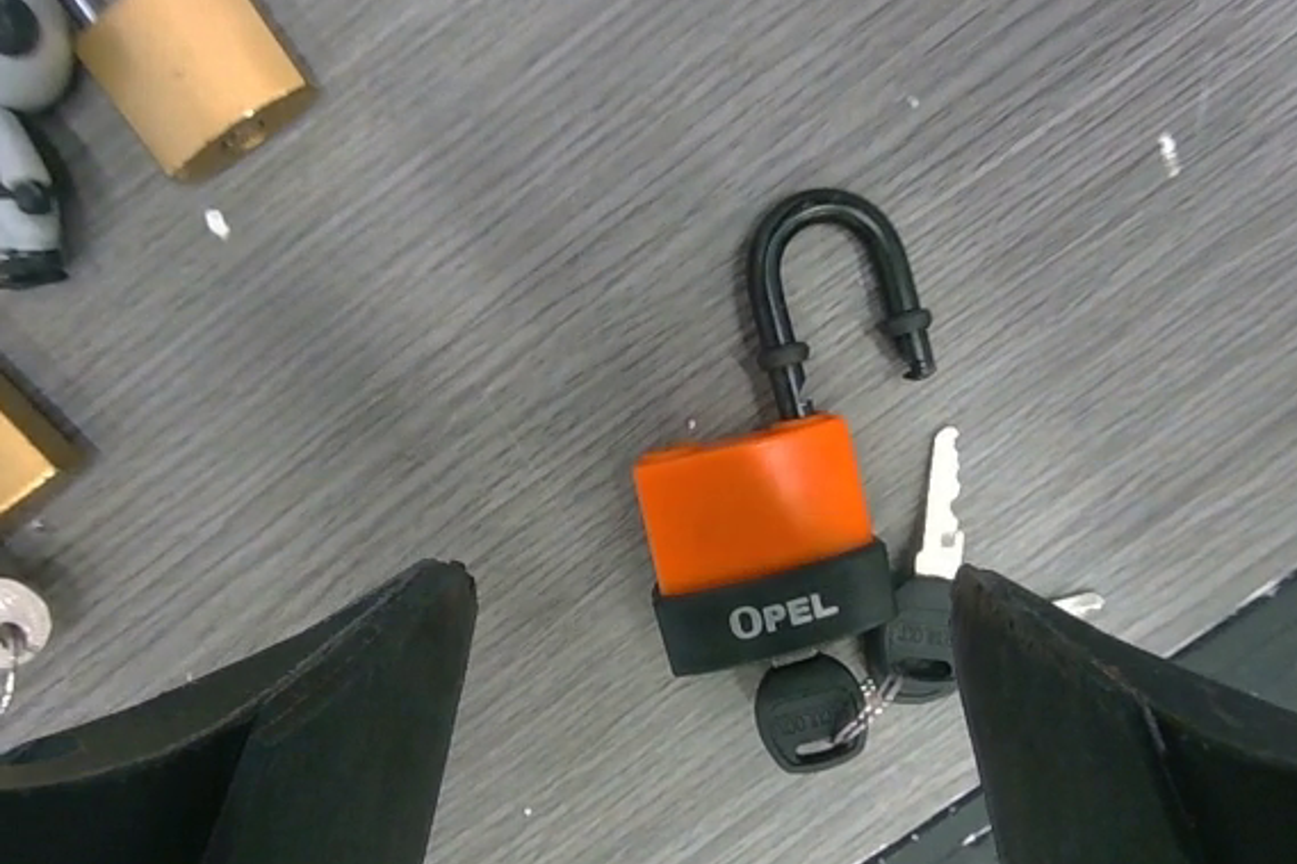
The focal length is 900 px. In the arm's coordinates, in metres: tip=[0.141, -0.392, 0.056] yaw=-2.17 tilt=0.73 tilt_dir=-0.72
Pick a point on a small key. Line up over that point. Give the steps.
Small key: at (808, 701)
Going straight down, the gripper lands at: (702, 567)
Gap right in the picture ≈ 0.021 m
Gap up in the picture ≈ -0.029 m
Picture right, in the arm's axes = (cos(yaw), sin(yaw)) = (cos(-2.17), sin(-2.17)) = (-0.564, -0.826)
Picture up, in the arm's axes = (-sin(yaw), cos(yaw)) = (0.826, -0.564)
Move = gap right × picture right + gap up × picture up = 0.021 × (-0.564, -0.826) + (-0.029) × (0.826, -0.564) = (-0.036, -0.001) m
Target = tip + move = (0.141, -0.392) + (-0.036, -0.001) = (0.105, -0.393) m
Distance to move = √((-0.036)² + (-0.001)²) = 0.036 m
Lined up before the move (within 0.02 m)? 0.036 ≥ 0.02, so no
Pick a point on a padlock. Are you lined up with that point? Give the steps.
Padlock: at (185, 55)
Going straight down, the gripper lands at: (702, 567)
Gap right in the picture ≈ -0.086 m
Gap up in the picture ≈ 0.089 m
Picture right, in the arm's axes = (cos(yaw), sin(yaw)) = (cos(-2.17), sin(-2.17)) = (-0.564, -0.826)
Picture up, in the arm's axes = (-sin(yaw), cos(yaw)) = (0.826, -0.564)
Move = gap right × picture right + gap up × picture up = -0.086 × (-0.564, -0.826) + 0.089 × (0.826, -0.564) = (0.122, 0.021) m
Target = tip + move = (0.141, -0.392) + (0.122, 0.021) = (0.263, -0.371) m
Distance to move = √(0.122² + 0.021²) = 0.124 m
Lined up (within 0.02 m)? 0.124 ≥ 0.02, so no
